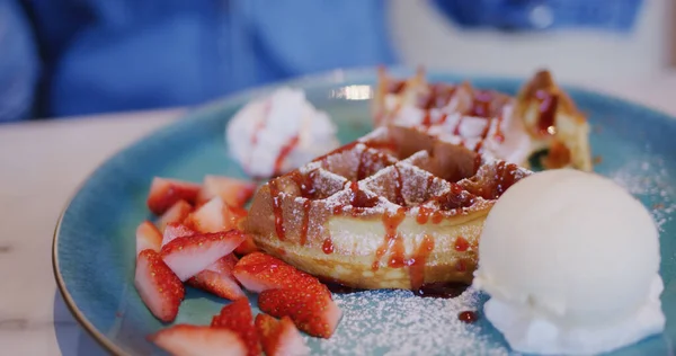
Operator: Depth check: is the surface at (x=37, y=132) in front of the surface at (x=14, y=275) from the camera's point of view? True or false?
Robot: False.
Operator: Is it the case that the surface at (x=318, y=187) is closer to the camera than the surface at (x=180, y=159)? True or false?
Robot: True.
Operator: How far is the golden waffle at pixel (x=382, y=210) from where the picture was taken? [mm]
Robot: I'd say 318 mm.
